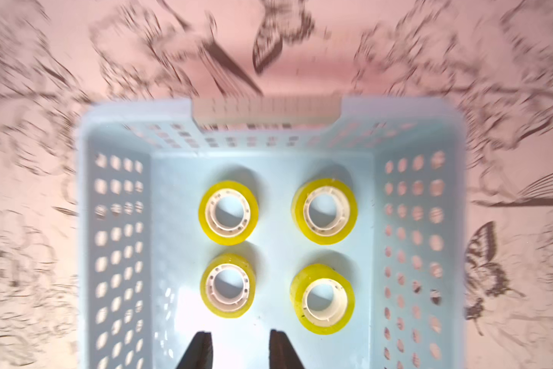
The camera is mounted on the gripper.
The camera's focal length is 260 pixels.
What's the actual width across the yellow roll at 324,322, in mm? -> roughly 48 mm
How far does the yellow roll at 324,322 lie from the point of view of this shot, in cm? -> roughly 21 cm
